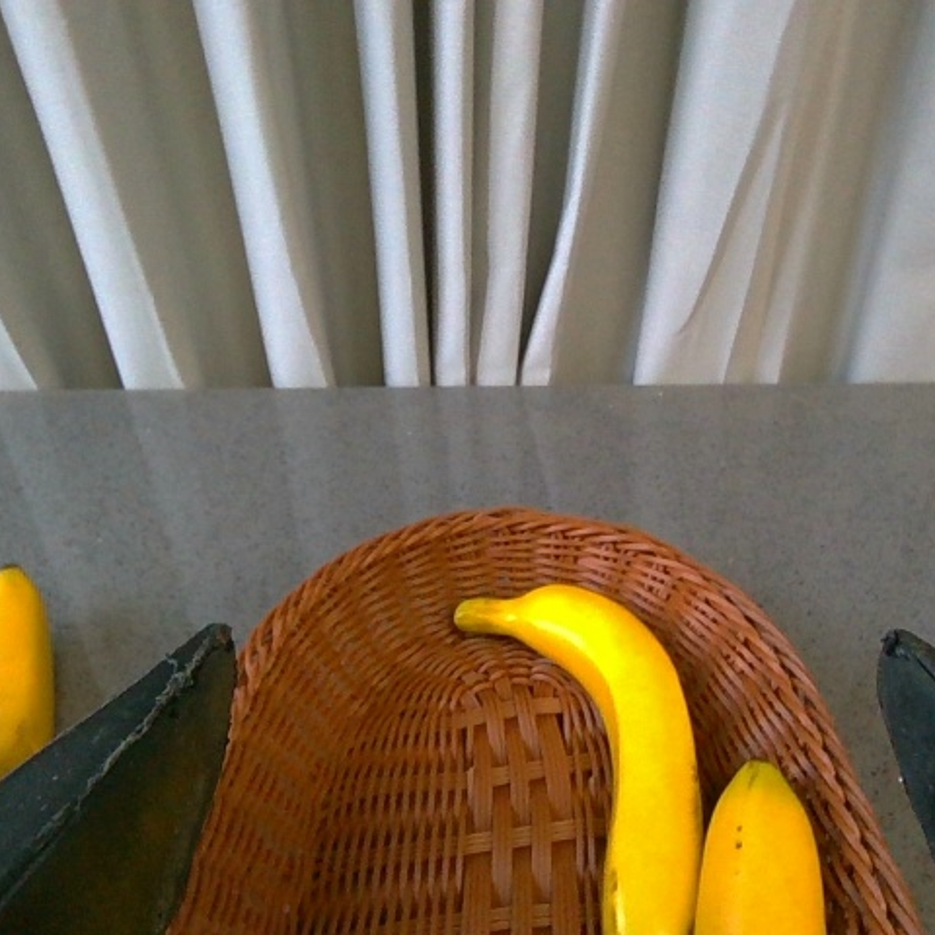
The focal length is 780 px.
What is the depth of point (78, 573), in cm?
46.1
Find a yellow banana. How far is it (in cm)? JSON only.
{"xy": [758, 887], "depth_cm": 22.9}
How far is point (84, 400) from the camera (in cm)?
64.5
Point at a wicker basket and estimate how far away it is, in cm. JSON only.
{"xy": [417, 778], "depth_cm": 32.5}
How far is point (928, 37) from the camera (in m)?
0.51
